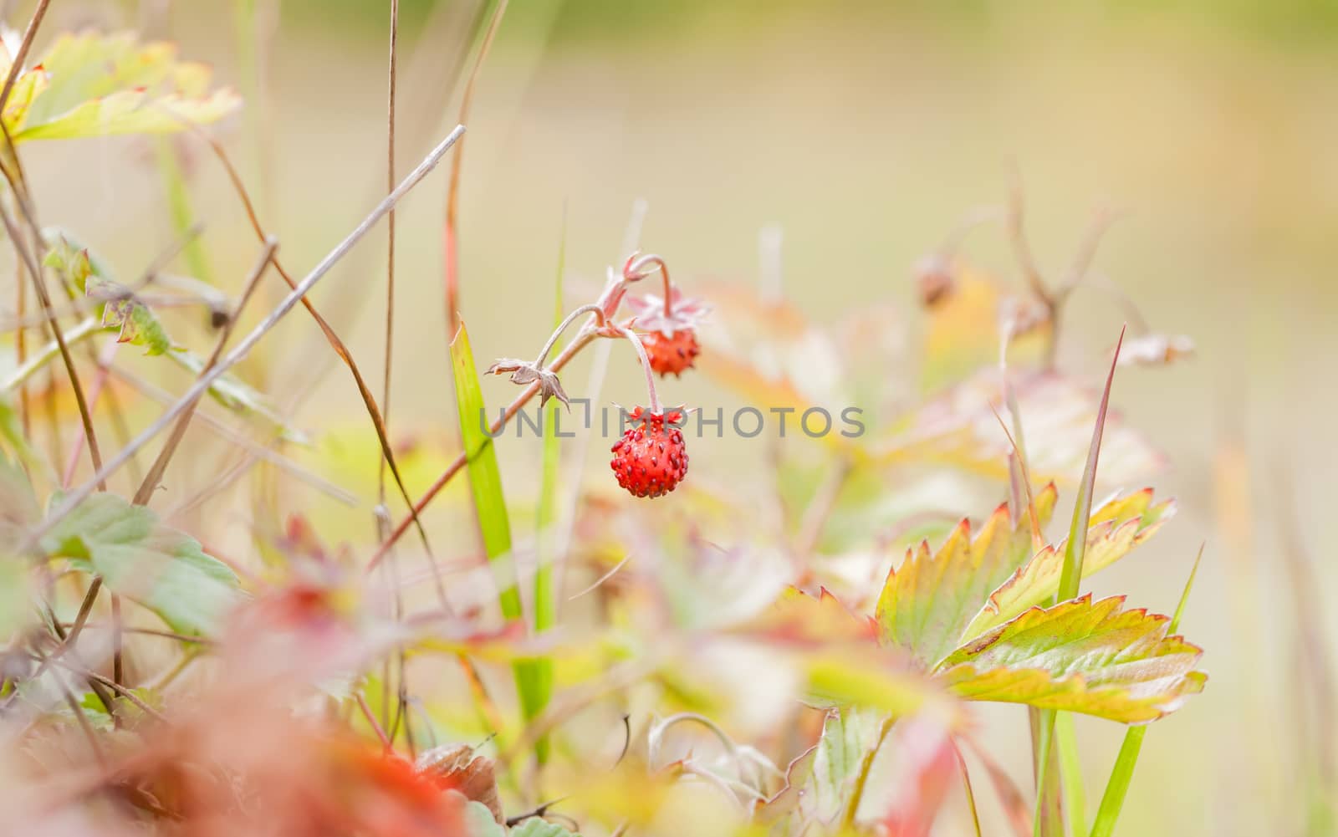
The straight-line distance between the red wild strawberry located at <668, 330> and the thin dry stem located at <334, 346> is 49 mm.
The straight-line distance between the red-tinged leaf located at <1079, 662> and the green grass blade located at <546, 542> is 90 mm.
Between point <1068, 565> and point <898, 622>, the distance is 23 mm.
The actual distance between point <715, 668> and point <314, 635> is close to 37 mm.
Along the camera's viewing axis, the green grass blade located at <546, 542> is 230 mm out.
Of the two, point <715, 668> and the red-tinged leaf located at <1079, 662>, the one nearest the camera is point <715, 668>.
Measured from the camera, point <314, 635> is 128 mm away.
